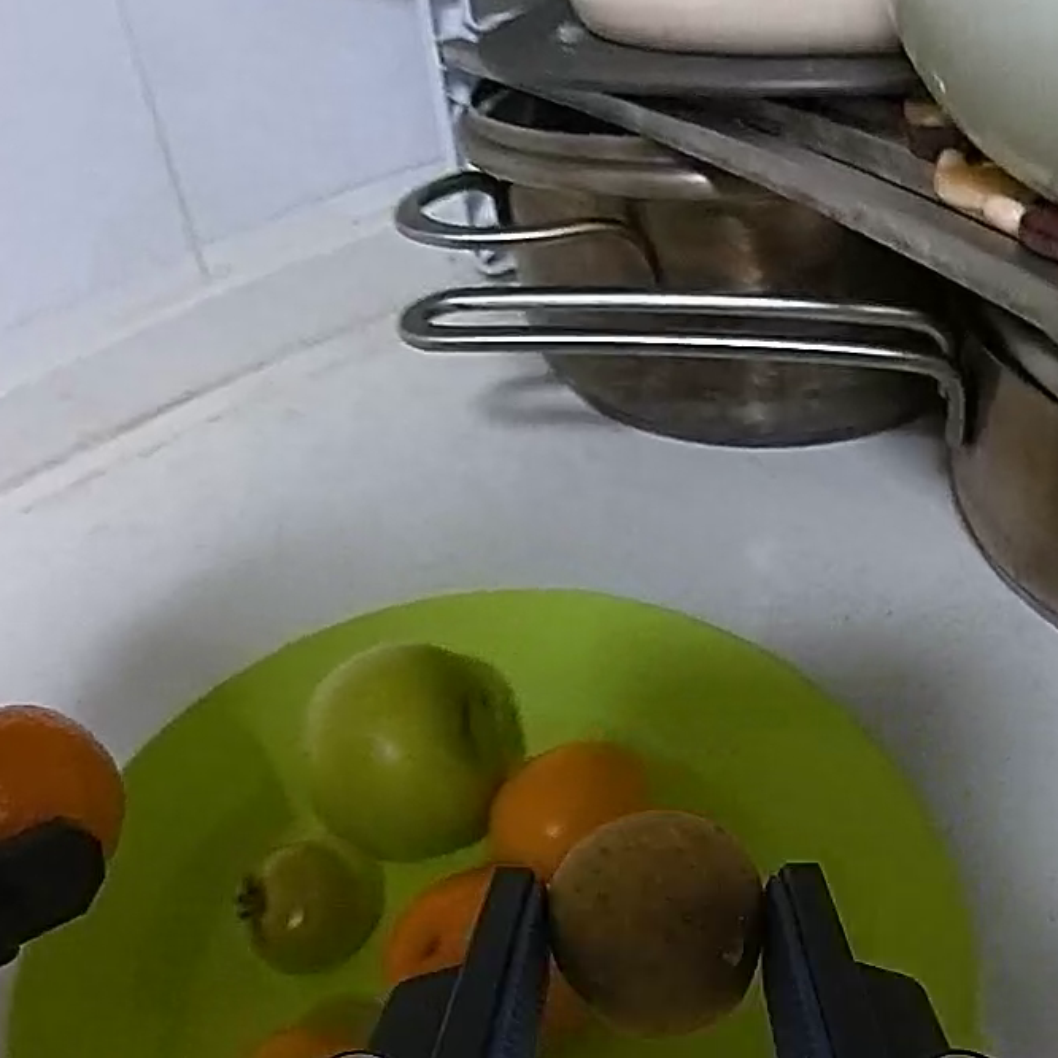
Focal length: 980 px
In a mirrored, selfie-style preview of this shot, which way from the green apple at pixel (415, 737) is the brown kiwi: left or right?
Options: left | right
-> left
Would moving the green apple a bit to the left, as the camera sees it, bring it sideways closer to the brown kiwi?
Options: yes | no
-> no
